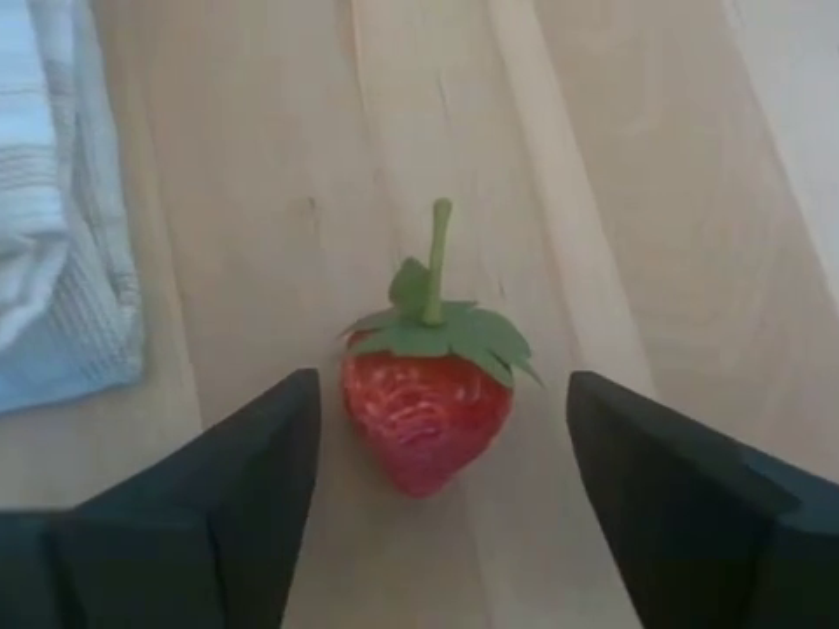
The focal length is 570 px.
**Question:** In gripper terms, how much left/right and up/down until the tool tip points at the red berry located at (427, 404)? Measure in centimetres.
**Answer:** left 0; up 1

